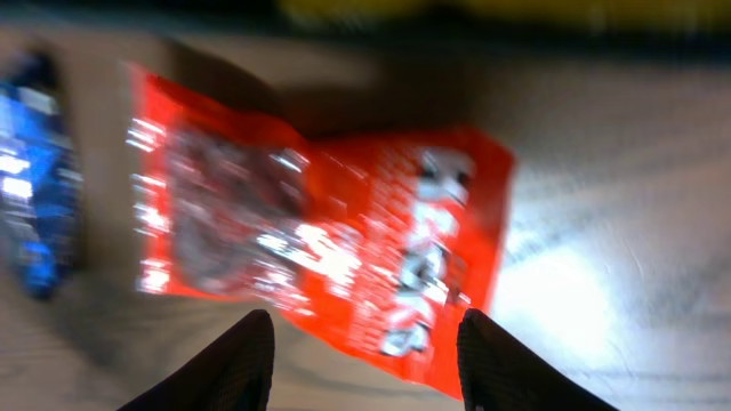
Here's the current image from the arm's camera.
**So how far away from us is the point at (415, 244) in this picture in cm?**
13.3

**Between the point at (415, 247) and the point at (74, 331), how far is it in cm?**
28.9

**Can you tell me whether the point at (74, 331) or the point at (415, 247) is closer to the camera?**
point at (415, 247)

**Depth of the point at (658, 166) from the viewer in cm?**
12.6

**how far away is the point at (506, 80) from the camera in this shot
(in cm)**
13.1

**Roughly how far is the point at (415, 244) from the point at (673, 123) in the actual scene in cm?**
9.4

